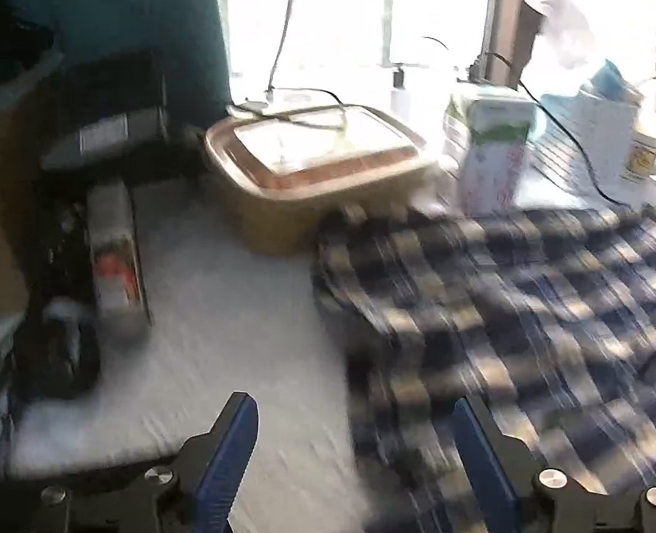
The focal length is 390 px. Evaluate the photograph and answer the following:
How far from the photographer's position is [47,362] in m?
0.176

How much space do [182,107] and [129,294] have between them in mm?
152

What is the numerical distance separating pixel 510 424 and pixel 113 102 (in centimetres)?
30.7

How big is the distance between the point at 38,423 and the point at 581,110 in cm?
49.4

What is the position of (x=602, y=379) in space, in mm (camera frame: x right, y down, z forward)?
(146, 57, 160)

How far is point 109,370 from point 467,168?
28.9cm

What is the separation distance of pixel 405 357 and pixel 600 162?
32.7cm

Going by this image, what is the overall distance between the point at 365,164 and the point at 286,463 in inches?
7.58

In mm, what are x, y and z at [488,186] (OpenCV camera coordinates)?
(132, -69, 296)

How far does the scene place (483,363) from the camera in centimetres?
18.3

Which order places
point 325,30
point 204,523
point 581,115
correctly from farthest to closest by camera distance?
point 325,30 > point 581,115 > point 204,523

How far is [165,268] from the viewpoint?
0.258 m

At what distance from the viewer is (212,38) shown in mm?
258

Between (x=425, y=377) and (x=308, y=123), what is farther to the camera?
(x=308, y=123)

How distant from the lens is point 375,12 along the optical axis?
5.044 ft

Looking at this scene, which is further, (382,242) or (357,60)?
(357,60)

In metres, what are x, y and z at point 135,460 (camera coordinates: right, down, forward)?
(-0.096, 0.091, 0.153)

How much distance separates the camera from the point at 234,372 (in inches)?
7.69

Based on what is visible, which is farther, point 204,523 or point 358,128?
point 358,128

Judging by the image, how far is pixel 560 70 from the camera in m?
0.312

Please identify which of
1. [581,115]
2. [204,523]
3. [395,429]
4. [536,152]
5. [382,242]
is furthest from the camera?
[536,152]

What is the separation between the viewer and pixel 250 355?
0.669 ft

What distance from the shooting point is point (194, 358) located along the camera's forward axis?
201 millimetres
